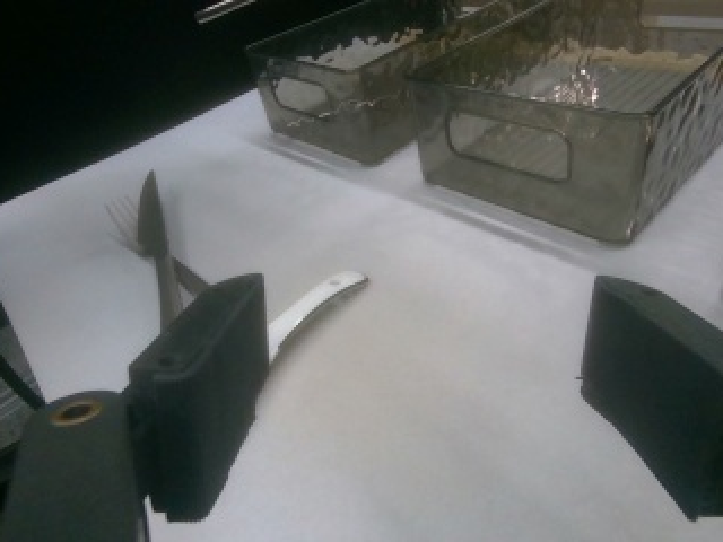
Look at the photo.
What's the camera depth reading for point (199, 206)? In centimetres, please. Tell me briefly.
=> Depth: 39.6 cm.
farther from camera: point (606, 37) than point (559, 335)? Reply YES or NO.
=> YES
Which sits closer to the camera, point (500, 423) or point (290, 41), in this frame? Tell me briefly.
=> Point (500, 423), I think.
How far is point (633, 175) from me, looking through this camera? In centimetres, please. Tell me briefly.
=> 23.2 cm.
